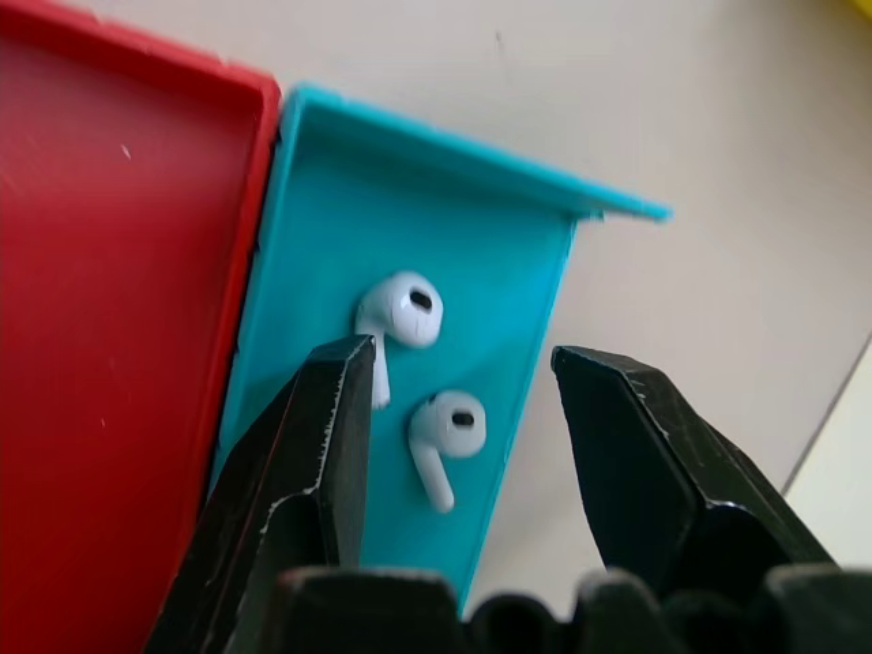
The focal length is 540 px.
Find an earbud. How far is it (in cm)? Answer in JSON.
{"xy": [446, 425], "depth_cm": 11.9}
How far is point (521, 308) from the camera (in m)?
0.128
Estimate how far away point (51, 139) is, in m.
0.084
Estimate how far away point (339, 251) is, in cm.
10.7
